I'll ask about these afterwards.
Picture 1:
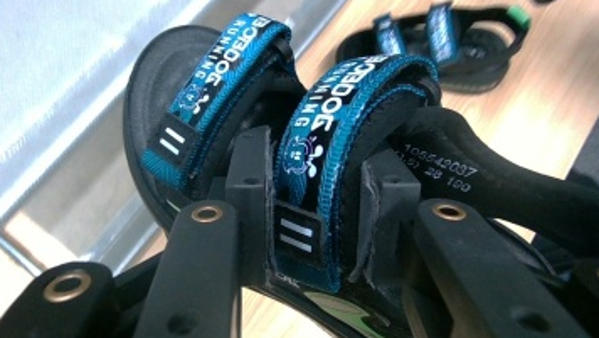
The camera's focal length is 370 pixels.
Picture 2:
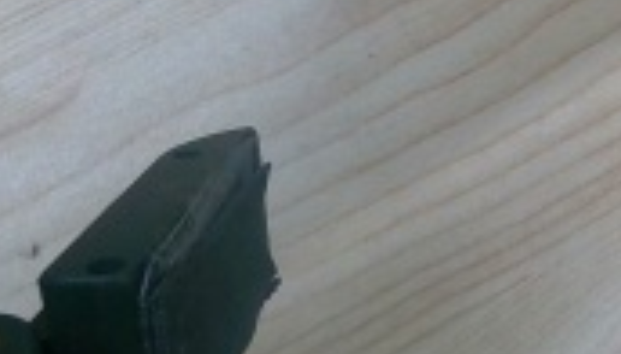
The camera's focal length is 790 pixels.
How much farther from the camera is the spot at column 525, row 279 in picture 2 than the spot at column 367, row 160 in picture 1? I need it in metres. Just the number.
0.068

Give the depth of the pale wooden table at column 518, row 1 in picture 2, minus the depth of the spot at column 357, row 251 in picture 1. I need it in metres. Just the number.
0.082

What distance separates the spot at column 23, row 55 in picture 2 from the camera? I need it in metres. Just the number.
0.185

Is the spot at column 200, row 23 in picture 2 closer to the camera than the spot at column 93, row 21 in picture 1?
Yes.

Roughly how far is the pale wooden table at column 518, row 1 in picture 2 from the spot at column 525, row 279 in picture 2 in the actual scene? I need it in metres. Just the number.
0.065

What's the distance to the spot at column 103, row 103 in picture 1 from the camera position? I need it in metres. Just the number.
0.366

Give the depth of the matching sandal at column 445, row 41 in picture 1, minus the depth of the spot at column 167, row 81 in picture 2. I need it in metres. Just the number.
0.146

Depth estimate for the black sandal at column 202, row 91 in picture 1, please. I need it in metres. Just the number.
0.123

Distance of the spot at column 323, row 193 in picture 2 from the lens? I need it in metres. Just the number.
0.172

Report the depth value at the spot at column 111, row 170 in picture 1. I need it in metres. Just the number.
0.349

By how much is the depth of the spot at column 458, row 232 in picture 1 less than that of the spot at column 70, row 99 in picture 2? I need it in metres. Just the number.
0.109

